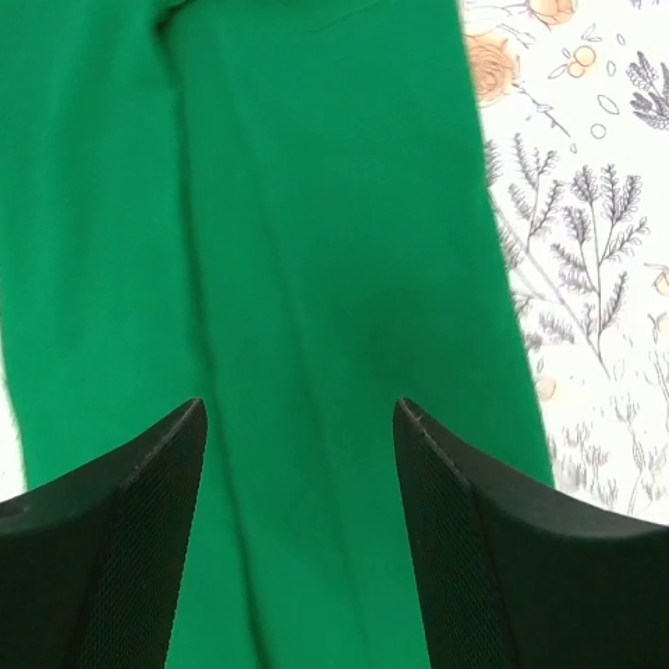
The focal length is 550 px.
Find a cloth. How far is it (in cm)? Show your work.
Pixel: (241, 212)
Opposite edges: (5, 357), (507, 296)
Span in the image = √((507 - 5)² + (357 - 296)²) = 506 px
Physical span ≈ 24.9 cm
Depth = focal length · physical span / span in the image = 550 · 24.9 / 506 = 27.1 cm
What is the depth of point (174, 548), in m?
0.115
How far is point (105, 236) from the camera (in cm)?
26.8
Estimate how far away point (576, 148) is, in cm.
23.1
